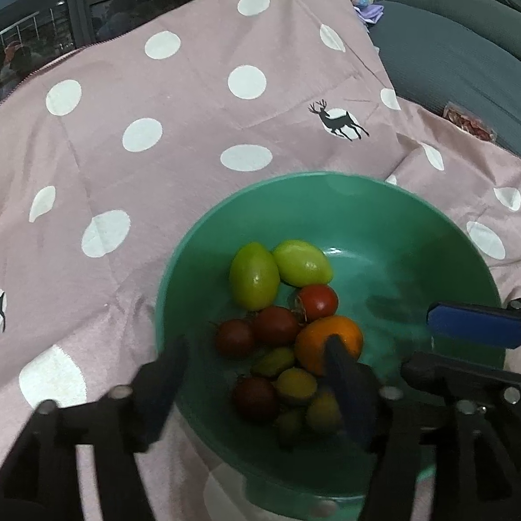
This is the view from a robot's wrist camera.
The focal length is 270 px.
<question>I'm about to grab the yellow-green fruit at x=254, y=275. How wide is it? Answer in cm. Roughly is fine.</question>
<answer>4 cm</answer>
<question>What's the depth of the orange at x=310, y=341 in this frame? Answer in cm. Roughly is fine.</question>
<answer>16 cm</answer>
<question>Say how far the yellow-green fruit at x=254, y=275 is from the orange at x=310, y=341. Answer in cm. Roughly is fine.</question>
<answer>6 cm</answer>
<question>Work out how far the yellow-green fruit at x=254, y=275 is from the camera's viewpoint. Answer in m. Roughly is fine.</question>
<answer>0.20 m</answer>
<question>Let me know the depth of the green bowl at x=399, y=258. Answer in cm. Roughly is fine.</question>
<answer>21 cm</answer>
